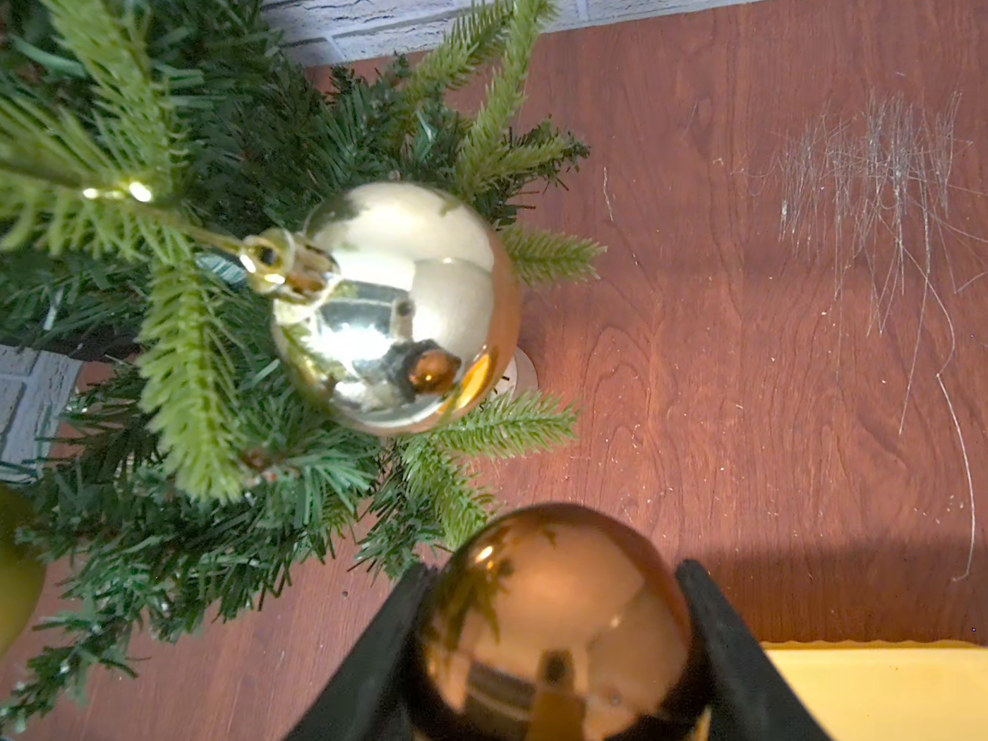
Figure out the distance from the fingertips to the bronze bauble at 552,637.
A: 143 mm
B: 34 mm
C: 293 mm
D: 70 mm
Answer: B: 34 mm
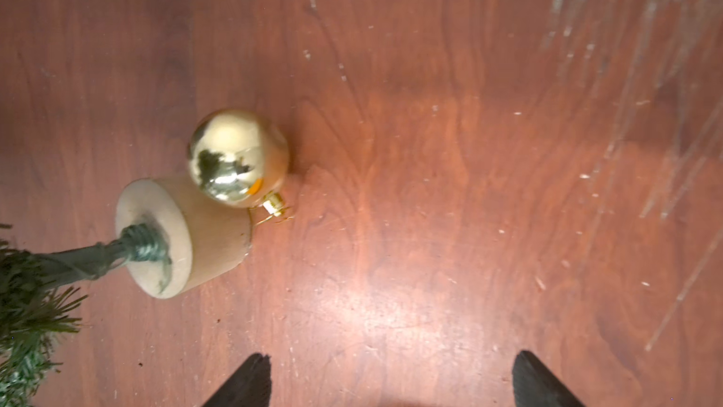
Figure out the distance from the fingertips to the gold bauble at 238,158.
A: 67 mm
B: 133 mm
Answer: B: 133 mm
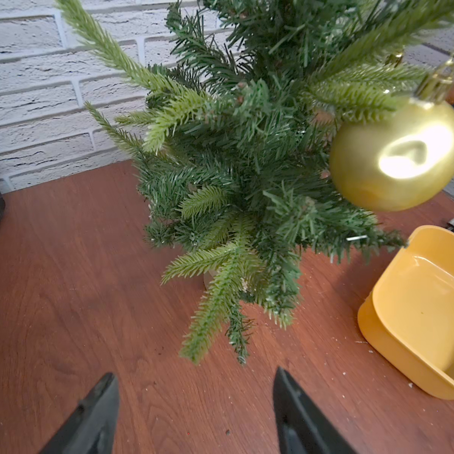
Figure out the distance from the fingertips to the matte gold bauble at 395,153.
A: 207 mm
B: 332 mm
C: 129 mm
D: 81 mm
Answer: C: 129 mm
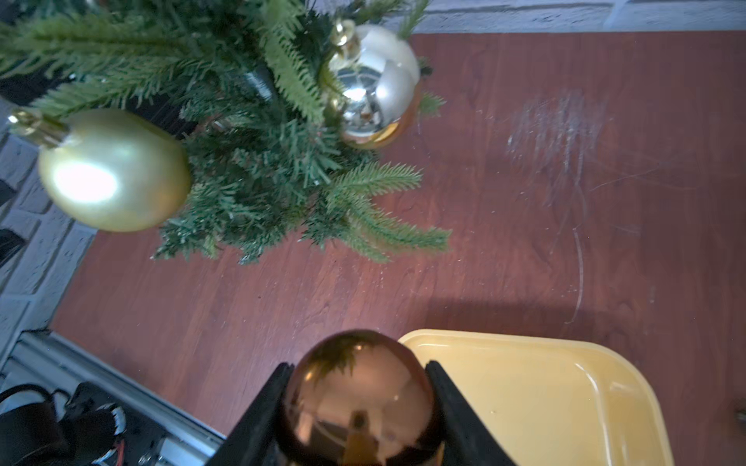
Figure out the distance from the fingertips to the yellow tray at 525,395.
A: 477 mm
B: 206 mm
C: 313 mm
Answer: C: 313 mm
